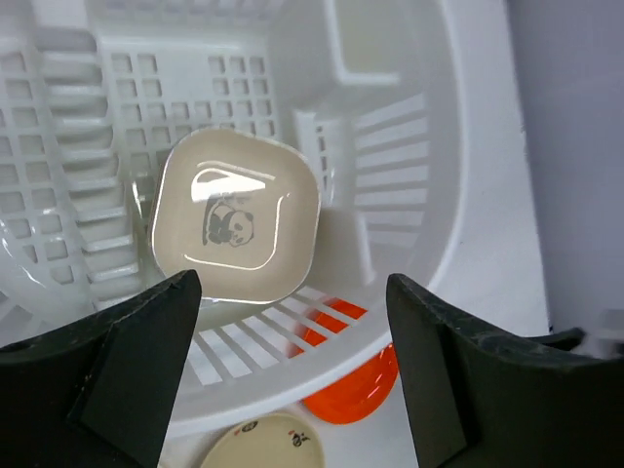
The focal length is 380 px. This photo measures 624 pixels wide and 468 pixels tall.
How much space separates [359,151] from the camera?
0.429m

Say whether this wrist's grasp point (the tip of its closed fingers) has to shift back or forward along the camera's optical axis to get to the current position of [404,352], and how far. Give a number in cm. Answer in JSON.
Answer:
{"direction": "back", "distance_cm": 2.9}

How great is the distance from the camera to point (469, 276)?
0.578 m

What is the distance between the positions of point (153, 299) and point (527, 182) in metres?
0.695

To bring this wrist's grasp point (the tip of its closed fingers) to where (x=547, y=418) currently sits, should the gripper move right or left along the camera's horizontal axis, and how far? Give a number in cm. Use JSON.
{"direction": "right", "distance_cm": 4.0}

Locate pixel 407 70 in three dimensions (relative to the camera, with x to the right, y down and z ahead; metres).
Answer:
(0.095, -0.155, 0.353)

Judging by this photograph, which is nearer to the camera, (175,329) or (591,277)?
(175,329)

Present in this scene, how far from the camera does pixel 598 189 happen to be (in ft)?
2.013

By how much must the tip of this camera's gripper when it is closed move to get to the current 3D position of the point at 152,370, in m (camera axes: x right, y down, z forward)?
(-0.037, 0.021, -0.043)

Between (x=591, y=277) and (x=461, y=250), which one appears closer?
(x=461, y=250)

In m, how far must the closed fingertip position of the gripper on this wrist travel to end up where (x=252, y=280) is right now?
0.205

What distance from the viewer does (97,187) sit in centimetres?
32.9

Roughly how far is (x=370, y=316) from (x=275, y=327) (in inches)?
3.22

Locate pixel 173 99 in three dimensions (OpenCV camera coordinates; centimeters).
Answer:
(-12.4, -13.0, 36.0)

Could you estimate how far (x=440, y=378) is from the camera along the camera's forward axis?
0.088 metres

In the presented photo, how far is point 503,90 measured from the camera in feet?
2.018

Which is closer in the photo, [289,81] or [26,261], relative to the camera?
[26,261]

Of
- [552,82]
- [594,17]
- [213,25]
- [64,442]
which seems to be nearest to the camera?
[64,442]

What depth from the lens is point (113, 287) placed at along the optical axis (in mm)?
343

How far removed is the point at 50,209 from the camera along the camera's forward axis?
31.5cm

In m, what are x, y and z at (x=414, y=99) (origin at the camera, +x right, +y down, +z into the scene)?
(0.103, -0.129, 0.357)

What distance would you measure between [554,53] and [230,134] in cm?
60.0

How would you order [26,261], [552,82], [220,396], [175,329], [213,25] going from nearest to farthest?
[175,329] < [220,396] < [26,261] < [213,25] < [552,82]

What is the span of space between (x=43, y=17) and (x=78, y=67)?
4.5cm

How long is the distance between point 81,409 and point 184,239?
256 mm

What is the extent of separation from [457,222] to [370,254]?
8.1 cm

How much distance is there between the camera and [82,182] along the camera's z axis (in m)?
0.323
